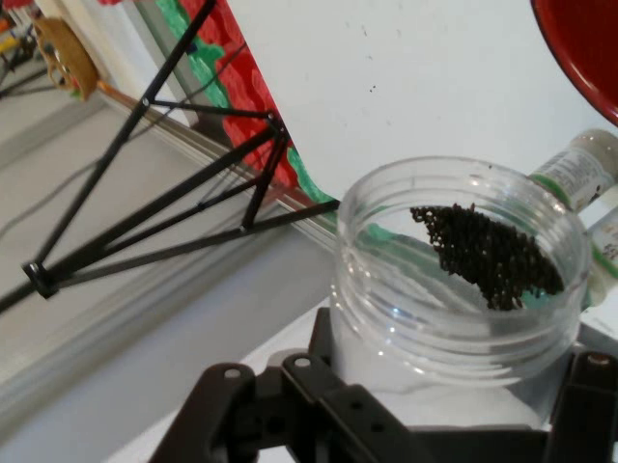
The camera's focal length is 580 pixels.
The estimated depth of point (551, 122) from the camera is 15.3 in.
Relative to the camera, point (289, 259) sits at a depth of 44.0 in.
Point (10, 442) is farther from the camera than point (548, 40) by 28.9 in.
